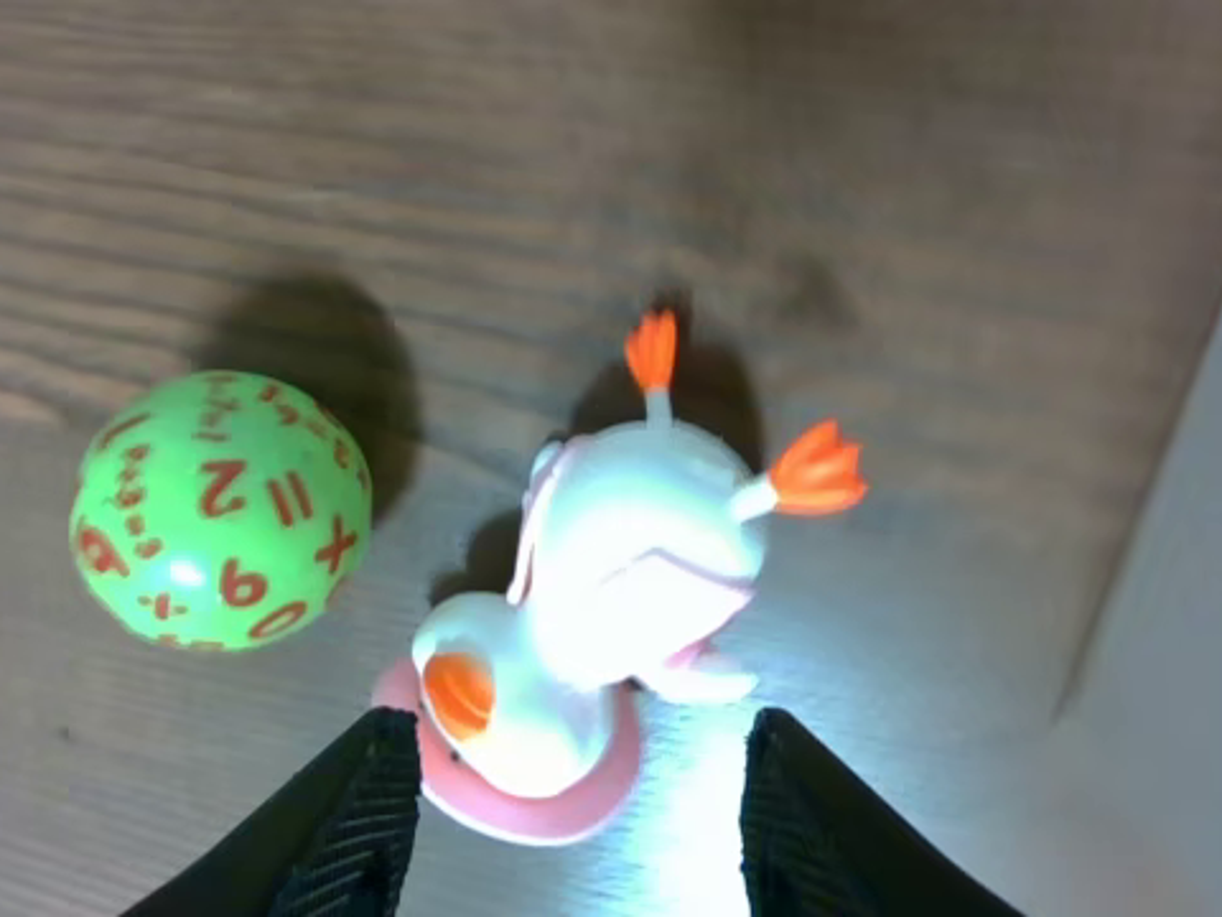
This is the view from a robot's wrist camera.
If the pink-and-white toy should be pushed away from the green ball, do the fingers go on its right or left side in the camera image?
Left.
A tight bounding box around the pink-and-white toy must grow to also include the green ball. Which side edge has to be pushed outward, the left or right one?
Left.
